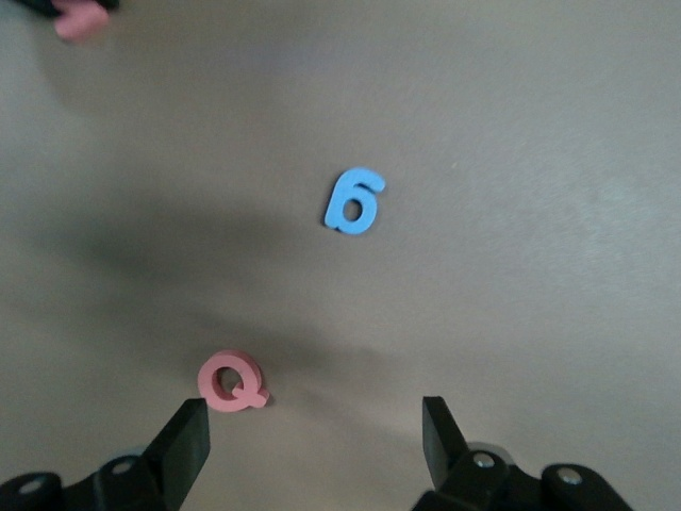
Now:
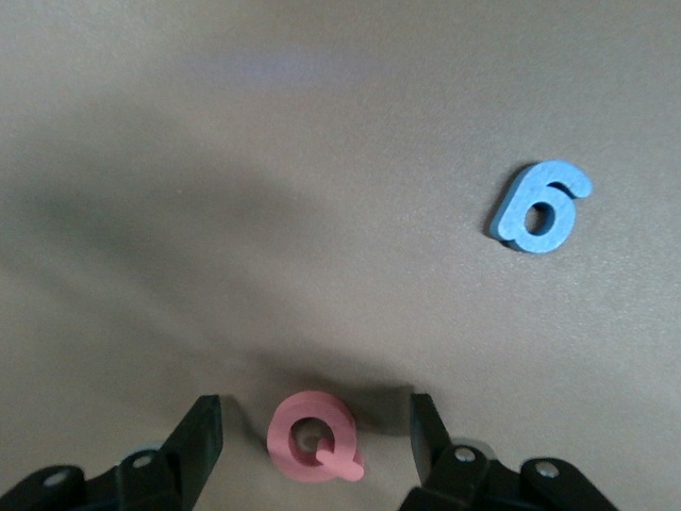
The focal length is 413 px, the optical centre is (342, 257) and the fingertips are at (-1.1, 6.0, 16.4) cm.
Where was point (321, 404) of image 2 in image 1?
[229, 356]
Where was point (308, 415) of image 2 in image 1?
[222, 365]
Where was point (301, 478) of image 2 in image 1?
[224, 409]
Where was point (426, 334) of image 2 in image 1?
[292, 298]
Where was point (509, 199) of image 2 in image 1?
[330, 199]
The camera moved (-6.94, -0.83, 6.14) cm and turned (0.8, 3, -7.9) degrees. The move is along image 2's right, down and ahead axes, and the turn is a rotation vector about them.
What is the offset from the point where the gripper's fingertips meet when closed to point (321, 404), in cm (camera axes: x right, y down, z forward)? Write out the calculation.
In image 1: (229, 356)
Lens distortion: small
Without the rotation = (229, 356) rotated by (-0.8, -3, 7.9) degrees = (192, 345)
Disparity in x = 192 - 321 = -129 px
Pixels from centre = 192 - 342 = -150 px
Depth = (focal length × move right - pixels from centre × move ahead) / disparity = (413 × (-6.94) - (-150) × 6.14) / (-129) = (-2866.22 - (-921)) / (-129) = -1945.22 / (-129) = 15.1 cm
Right of the camera = (x - centre x) × depth / focal length = (321 - 342) × 15.1 / 413 = -0.8 cm
Down from the camera = (y - centre y) × depth / focal length = (404 - 257) × 15.1 / 413 = 5.4 cm
Offset = (right, down, depth) - fingertips = (-0.8, 5.4, 15.1) - (-1.1, 6.0, 16.4) = (0.3, -0.6, -1.3) cm
If I closed now, would that point be between the fingertips? yes
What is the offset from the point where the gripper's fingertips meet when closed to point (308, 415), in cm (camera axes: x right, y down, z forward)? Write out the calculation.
In image 1: (222, 365)
Lens distortion: small
Without the rotation = (222, 365) rotated by (-0.8, -3, 7.9) degrees = (183, 354)
Disparity in x = 183 - 308 = -125 px
Pixels from centre = 183 - 342 = -159 px
Depth = (focal length × move right - pixels from centre × move ahead) / disparity = (413 × (-6.94) - (-159) × 6.14) / (-125) = (-2866.22 - (-976.26)) / (-125) = -1889.96 / (-125) = 15.1 cm
Right of the camera = (x - centre x) × depth / focal length = (308 - 342) × 15.1 / 413 = -1.2 cm
Down from the camera = (y - centre y) × depth / focal length = (415 - 257) × 15.1 / 413 = 5.8 cm
Offset = (right, down, depth) - fingertips = (-1.2, 5.8, 15.1) - (-1.1, 6.0, 16.4) = (-0.1, -0.2, -1.3) cm
If I closed now, would that point be between the fingertips? yes
